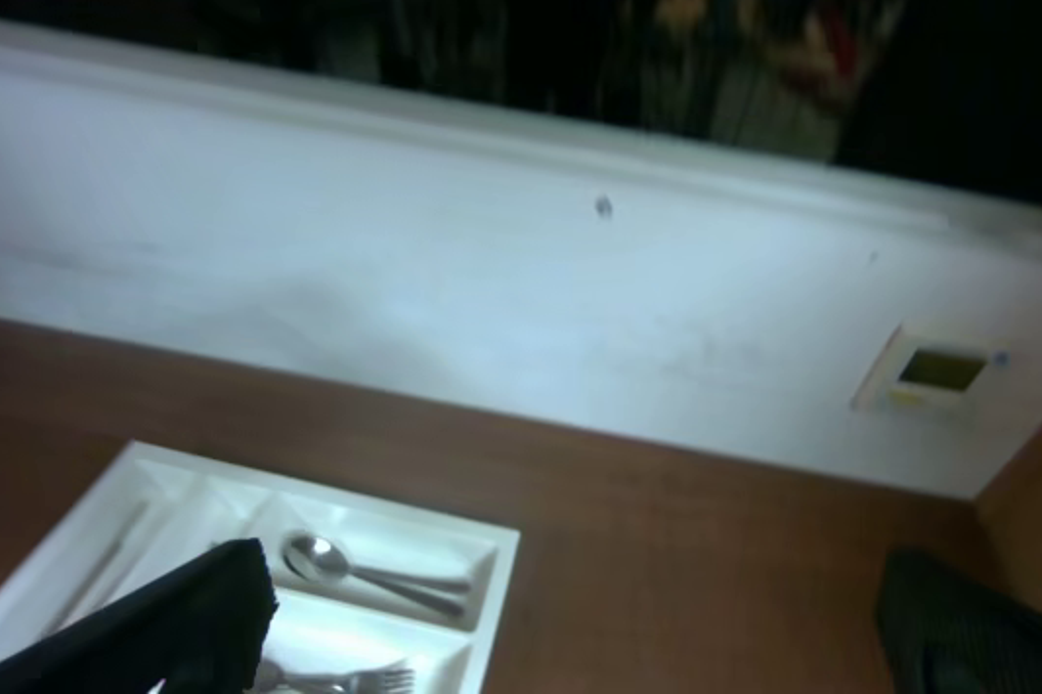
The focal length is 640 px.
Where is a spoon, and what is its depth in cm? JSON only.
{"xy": [313, 558], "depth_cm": 65.9}
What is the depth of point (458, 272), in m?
0.715
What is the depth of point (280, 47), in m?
0.603
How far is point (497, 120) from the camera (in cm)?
61.1
